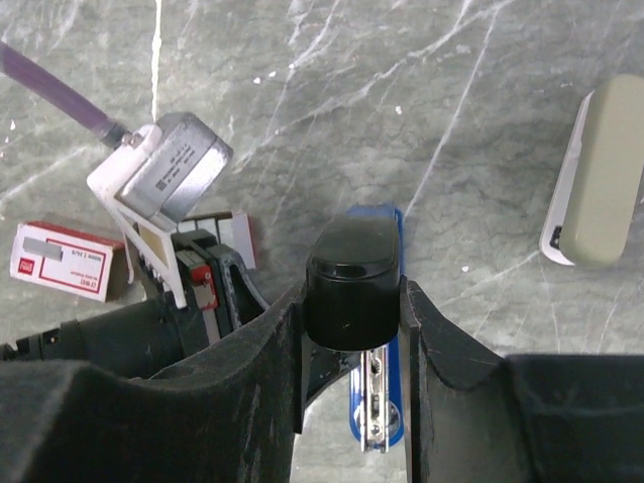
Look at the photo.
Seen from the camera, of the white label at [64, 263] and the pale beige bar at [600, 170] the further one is the white label.
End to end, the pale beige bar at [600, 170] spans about 10.4 centimeters.
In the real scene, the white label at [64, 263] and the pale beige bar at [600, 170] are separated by 32.6 centimeters, point to point.
